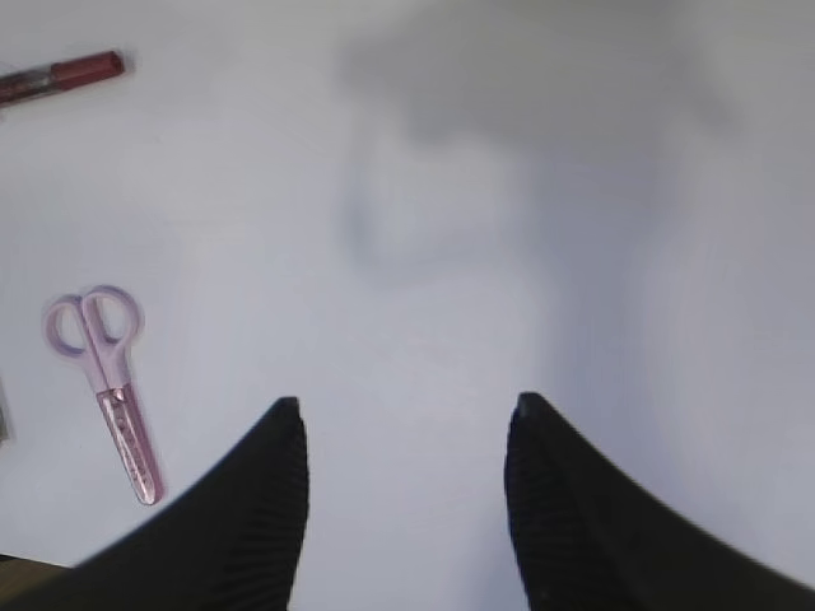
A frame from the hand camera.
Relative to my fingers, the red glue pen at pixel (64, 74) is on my left.
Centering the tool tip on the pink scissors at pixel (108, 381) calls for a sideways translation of 15.8 cm to the left.
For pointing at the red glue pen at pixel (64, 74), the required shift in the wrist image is up.
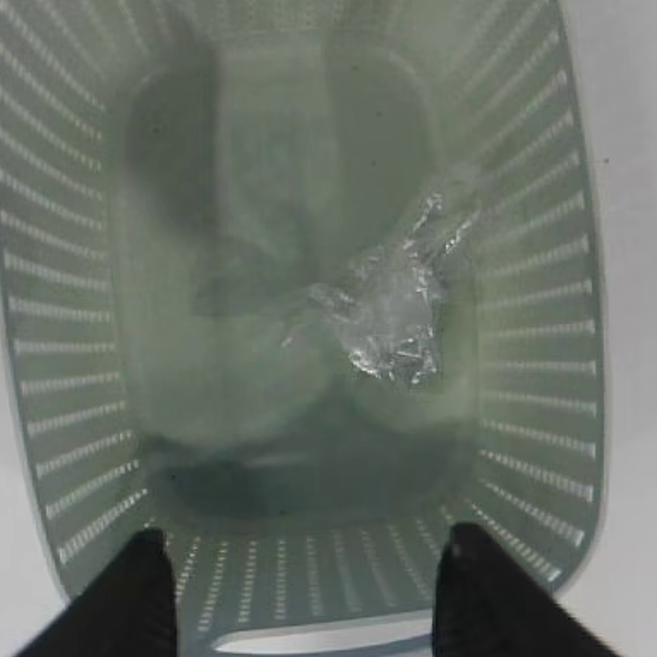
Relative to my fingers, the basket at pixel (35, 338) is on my left.
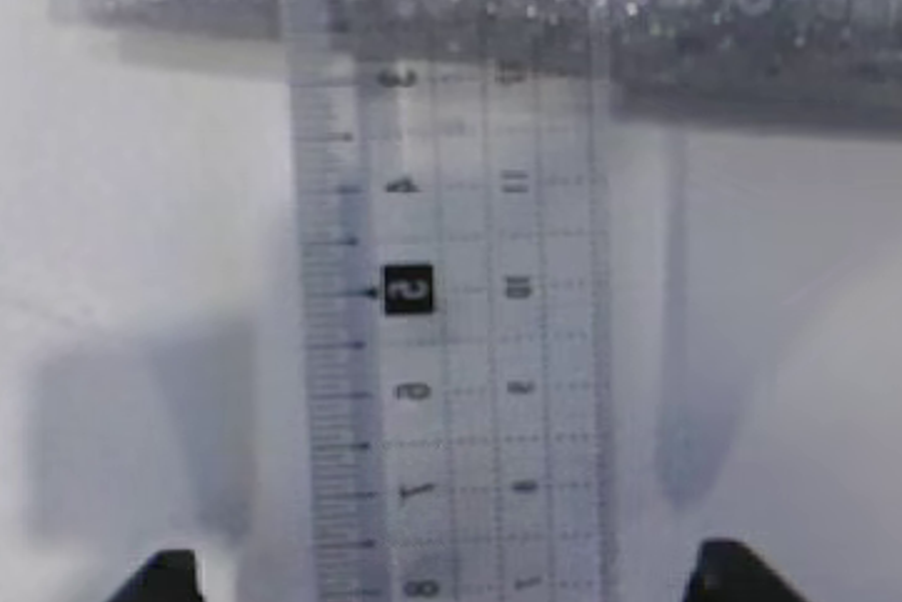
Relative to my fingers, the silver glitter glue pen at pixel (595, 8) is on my right.
